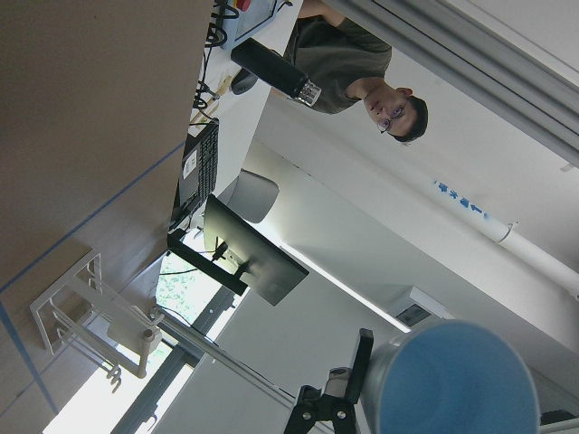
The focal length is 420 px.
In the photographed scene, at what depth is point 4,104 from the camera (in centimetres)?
36.7

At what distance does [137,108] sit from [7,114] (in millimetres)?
205

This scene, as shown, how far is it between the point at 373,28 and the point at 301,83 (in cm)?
52.9

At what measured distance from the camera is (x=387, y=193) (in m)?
2.533

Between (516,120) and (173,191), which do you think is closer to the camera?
(516,120)

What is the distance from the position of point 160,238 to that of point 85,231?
0.368 m

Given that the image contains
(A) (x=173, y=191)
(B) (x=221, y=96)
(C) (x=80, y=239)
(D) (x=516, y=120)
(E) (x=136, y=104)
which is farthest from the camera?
(B) (x=221, y=96)

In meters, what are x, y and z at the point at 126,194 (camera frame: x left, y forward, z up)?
(0.273, 0.702, 0.041)

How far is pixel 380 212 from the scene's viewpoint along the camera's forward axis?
2.451m

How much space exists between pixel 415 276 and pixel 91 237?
7.205 ft

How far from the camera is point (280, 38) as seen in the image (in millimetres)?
1256

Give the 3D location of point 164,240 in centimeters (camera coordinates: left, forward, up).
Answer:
(31.3, 104.9, -5.4)

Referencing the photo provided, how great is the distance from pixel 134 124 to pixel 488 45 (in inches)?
17.79

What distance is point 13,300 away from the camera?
581 millimetres

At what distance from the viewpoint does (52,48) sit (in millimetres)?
379

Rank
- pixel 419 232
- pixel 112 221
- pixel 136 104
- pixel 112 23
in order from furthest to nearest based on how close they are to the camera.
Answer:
pixel 419 232, pixel 112 221, pixel 136 104, pixel 112 23

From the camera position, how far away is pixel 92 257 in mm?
702

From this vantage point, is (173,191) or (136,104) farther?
(173,191)

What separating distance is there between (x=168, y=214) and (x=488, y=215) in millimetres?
2119

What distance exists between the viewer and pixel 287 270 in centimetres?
108.0

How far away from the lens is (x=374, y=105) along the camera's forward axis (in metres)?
1.689

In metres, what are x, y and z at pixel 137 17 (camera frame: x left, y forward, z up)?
(0.165, 0.456, 0.220)

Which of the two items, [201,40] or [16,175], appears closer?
[16,175]
